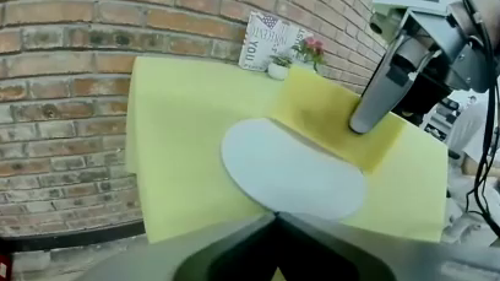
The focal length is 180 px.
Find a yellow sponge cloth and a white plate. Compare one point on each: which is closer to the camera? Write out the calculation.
Yellow sponge cloth: at (311, 107), depth ≈ 20.7 cm
White plate: at (277, 167), depth ≈ 17.2 cm
Depths: 17.2 < 20.7
Answer: white plate
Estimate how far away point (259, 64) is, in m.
0.551
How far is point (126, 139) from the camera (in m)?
0.454
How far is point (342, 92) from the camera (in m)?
0.191
